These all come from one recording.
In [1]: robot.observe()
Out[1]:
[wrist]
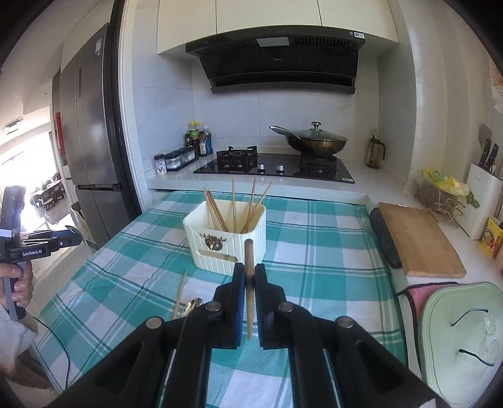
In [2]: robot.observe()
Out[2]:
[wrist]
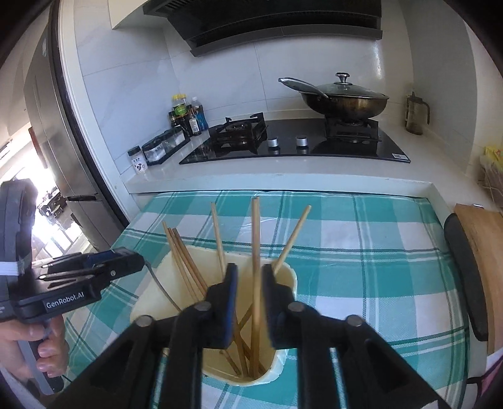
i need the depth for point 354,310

~9.2 inches

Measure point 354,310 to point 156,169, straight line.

~29.8 inches

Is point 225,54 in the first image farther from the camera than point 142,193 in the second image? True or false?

true

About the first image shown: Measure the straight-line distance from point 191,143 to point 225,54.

~24.5 inches

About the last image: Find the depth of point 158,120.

~30.9 inches

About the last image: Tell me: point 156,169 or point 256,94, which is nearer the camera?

point 156,169

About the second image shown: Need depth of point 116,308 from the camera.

~12.0 inches

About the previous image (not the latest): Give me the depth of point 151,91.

~30.5 inches

